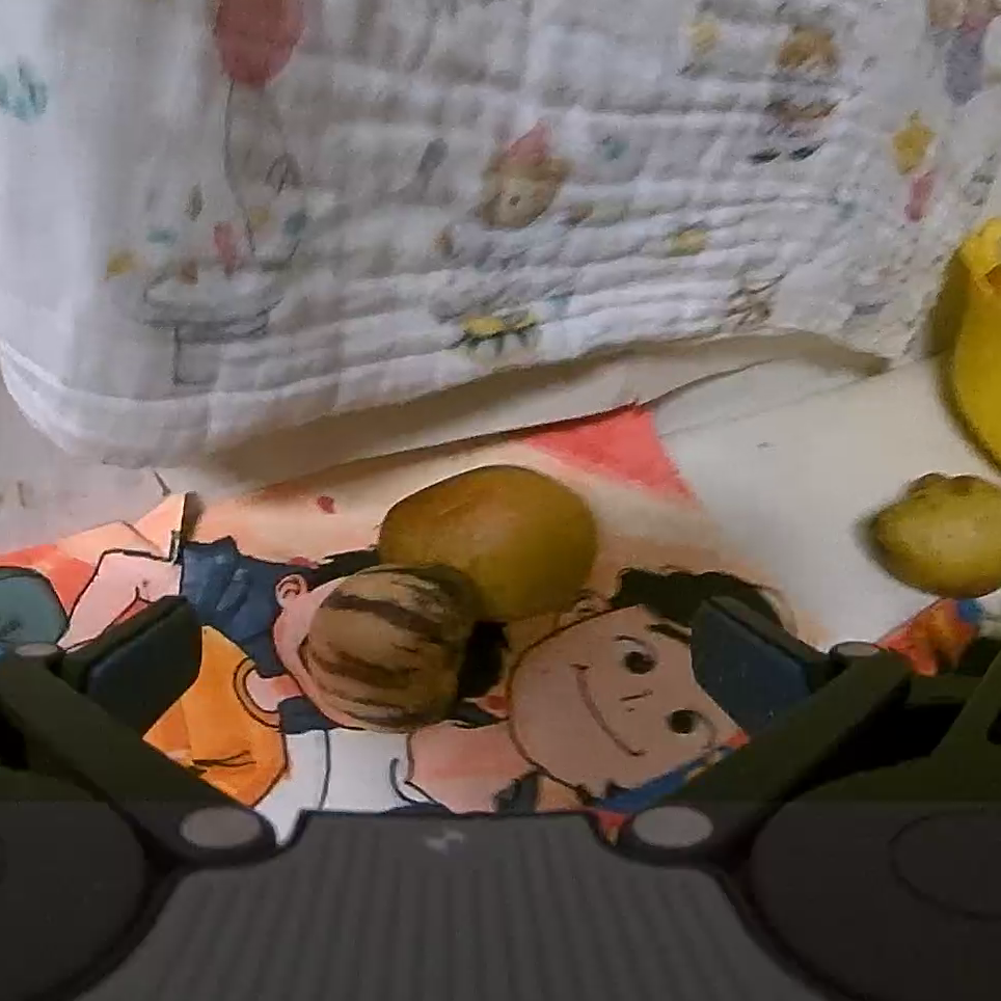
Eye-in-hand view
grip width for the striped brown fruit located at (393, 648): 48 millimetres
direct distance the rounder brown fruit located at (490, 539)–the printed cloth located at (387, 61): 145 millimetres
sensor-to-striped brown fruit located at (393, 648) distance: 202 millimetres
